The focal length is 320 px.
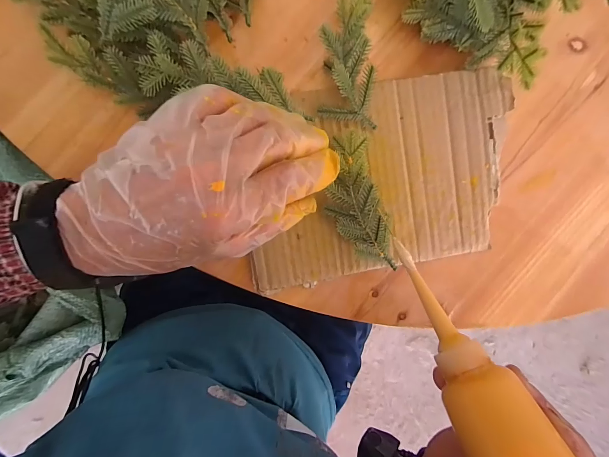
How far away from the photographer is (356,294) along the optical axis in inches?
11.84

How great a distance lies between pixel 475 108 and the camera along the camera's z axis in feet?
0.96

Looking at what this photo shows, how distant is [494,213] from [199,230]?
0.28m

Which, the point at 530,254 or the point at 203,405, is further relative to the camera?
the point at 530,254

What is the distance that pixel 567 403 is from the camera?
114.8cm

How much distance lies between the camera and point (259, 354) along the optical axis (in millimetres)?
383

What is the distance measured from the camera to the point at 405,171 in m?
0.29

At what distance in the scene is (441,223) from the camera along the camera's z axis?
11.80 inches

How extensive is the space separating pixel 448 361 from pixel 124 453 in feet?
0.68

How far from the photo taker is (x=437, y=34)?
28.6 centimetres

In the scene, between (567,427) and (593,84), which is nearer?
(567,427)

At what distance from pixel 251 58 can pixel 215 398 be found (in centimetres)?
29.7

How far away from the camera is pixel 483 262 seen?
312 mm

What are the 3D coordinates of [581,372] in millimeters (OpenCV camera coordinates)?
(1012, 528, 1160)

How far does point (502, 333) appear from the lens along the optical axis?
3.656 feet

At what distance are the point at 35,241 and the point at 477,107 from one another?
348mm

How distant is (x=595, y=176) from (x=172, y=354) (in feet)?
1.61

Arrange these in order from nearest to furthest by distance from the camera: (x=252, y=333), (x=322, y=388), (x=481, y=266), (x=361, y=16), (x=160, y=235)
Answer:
1. (x=160, y=235)
2. (x=361, y=16)
3. (x=481, y=266)
4. (x=252, y=333)
5. (x=322, y=388)

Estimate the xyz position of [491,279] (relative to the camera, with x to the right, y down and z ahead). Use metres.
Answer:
(0.185, 0.050, 0.314)

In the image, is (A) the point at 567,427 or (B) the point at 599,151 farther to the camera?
(B) the point at 599,151

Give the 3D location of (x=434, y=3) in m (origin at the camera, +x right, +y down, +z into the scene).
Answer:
(0.111, -0.192, 0.271)

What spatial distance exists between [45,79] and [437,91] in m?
0.34

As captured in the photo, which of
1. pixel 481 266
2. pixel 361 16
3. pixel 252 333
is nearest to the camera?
pixel 361 16
